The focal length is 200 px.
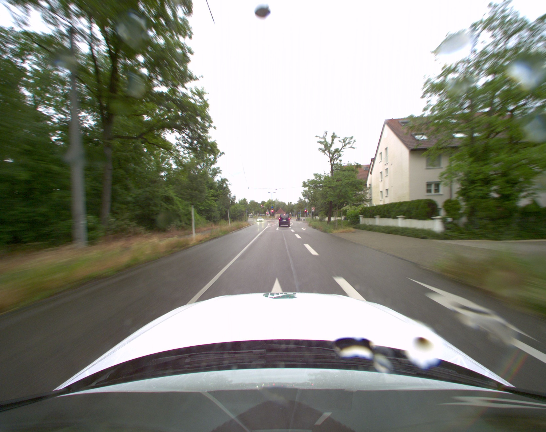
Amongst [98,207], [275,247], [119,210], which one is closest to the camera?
[275,247]

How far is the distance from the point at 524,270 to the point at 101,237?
18.9 meters

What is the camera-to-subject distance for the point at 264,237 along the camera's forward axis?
45.7 feet

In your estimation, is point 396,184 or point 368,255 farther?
point 396,184

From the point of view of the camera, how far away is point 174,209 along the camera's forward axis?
900 inches

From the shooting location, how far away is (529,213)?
1228cm

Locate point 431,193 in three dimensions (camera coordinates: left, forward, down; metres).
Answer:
(-15.64, 20.67, -2.14)

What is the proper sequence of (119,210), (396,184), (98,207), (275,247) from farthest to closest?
(396,184) > (119,210) > (98,207) > (275,247)

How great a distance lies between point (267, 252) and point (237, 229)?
16378 millimetres

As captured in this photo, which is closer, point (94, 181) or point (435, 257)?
point (435, 257)

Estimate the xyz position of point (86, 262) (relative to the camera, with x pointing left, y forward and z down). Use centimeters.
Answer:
(491, 527, 120)

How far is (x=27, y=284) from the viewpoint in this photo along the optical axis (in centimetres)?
429

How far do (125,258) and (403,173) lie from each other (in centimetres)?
2496

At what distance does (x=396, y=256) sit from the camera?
775 cm

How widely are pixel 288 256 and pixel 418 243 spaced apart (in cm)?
734

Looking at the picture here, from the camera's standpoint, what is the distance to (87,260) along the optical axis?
204 inches

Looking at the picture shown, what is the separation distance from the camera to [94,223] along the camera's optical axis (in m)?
12.2

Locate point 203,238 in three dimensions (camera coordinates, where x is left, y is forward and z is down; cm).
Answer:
(494, 1376, 160)

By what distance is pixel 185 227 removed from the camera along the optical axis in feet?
73.9

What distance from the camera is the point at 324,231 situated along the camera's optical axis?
19564mm

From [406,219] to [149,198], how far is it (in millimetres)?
22423

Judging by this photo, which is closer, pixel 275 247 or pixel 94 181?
pixel 275 247

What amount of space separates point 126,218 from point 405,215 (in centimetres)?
2137
